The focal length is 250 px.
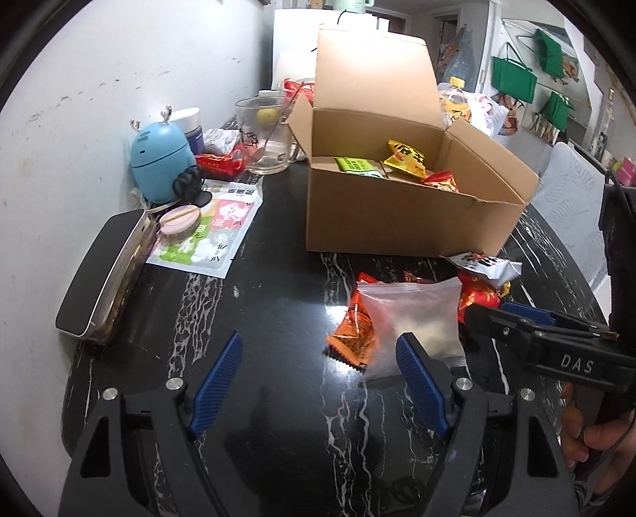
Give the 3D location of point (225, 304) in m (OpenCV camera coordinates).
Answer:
(-0.076, 0.029, 0.191)

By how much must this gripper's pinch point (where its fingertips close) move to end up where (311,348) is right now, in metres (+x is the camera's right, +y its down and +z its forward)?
(-0.004, 0.024, 0.041)

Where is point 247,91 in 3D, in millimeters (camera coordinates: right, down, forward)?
(-268, -690, 738)

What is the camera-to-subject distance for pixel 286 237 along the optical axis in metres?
0.249

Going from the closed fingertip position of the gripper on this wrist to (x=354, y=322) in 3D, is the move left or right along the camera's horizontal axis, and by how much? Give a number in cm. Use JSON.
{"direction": "right", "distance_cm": 2.8}

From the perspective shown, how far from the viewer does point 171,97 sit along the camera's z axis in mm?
293

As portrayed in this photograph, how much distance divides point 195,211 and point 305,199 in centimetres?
13.4

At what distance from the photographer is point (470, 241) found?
0.219 m

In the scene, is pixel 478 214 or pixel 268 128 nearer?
pixel 478 214

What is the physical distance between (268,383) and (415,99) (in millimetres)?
459

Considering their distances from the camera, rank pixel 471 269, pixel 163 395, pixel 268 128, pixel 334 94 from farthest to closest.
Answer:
pixel 334 94 > pixel 268 128 > pixel 471 269 > pixel 163 395

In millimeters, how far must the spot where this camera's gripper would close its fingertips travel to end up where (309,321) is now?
57

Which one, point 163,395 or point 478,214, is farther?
point 478,214

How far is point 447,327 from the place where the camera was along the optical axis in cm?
15.8

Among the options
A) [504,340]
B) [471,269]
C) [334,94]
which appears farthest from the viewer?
[334,94]

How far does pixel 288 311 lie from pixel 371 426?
108mm

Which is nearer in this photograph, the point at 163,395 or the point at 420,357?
the point at 163,395

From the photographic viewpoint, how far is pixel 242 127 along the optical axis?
0.281 metres

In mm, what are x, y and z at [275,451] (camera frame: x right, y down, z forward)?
(-26, 115, 121)

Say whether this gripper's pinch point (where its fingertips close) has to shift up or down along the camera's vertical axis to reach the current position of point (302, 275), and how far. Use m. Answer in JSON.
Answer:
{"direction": "up", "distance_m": 0.029}

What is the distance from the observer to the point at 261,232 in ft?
0.822

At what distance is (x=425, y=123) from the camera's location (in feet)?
1.087

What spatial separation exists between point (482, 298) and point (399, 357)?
0.111m

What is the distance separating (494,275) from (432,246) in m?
0.073

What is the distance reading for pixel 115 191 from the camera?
21.5 centimetres

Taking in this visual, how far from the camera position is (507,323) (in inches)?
4.41

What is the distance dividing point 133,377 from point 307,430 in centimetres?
13.9
